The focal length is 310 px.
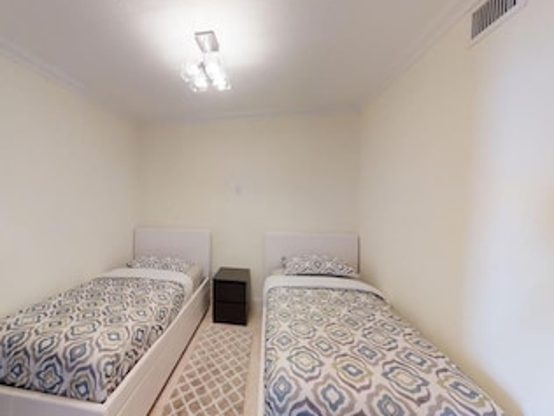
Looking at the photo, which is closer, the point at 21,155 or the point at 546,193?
the point at 546,193

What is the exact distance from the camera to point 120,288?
7.82ft

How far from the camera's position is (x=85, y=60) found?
1.99m

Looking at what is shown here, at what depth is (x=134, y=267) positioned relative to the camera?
3065 mm

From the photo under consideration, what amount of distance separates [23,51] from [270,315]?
2.43 metres

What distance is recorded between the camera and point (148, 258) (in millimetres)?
3224

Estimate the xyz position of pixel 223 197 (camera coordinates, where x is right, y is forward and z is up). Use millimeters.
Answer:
(-731, 3604, 118)

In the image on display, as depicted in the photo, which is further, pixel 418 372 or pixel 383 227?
pixel 383 227

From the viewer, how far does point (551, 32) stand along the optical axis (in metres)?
1.30

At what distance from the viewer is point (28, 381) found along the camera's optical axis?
1.30 meters

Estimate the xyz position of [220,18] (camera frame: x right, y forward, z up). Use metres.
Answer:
(-0.36, 1.69, 1.03)

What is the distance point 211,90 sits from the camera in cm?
279

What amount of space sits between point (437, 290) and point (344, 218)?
1683mm

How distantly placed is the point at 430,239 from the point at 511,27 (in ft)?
3.64

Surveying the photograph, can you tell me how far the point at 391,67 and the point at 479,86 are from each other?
3.31 feet

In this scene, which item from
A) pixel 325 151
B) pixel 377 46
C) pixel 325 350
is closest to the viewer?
pixel 325 350

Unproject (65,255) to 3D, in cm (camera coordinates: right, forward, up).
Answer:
(-181, 231, -40)

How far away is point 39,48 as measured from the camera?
1.77m

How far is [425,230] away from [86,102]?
2.88 metres

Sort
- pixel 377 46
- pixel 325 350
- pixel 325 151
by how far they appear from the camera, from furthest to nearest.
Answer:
pixel 325 151, pixel 377 46, pixel 325 350

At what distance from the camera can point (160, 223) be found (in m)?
3.63

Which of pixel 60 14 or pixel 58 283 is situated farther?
pixel 58 283

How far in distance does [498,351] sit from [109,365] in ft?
5.63
